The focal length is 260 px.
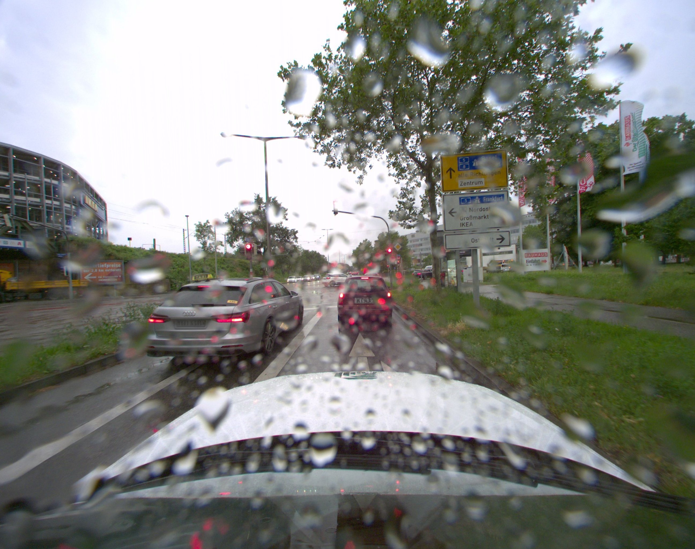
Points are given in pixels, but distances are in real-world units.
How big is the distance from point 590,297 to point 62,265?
150 ft

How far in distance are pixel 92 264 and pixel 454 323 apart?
132 feet

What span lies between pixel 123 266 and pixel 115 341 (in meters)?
35.4

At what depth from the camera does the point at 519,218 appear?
7577mm

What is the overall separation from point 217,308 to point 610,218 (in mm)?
50853

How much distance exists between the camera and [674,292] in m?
10.1

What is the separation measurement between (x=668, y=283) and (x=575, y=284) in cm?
333

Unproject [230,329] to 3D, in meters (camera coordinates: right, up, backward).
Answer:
(-1.92, -0.87, -4.11)

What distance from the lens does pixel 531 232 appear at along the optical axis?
7.47 metres

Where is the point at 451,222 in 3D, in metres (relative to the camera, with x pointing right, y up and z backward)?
(3.03, 1.51, -7.91)

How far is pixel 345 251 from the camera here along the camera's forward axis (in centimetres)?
749

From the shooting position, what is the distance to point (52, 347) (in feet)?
15.4

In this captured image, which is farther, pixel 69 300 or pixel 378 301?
pixel 69 300

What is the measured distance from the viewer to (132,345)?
5.17m

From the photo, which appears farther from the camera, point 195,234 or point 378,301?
point 195,234

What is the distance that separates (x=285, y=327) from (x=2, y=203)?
8156cm

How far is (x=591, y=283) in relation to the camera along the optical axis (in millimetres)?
13748

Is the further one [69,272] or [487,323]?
[69,272]

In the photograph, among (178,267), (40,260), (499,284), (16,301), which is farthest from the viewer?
(178,267)

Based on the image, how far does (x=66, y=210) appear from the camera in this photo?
59.6 metres

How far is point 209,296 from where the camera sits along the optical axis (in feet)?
13.7

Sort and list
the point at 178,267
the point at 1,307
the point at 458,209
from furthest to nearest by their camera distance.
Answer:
the point at 178,267, the point at 1,307, the point at 458,209

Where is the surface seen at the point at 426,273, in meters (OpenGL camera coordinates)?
(2.35, 0.00, -8.26)
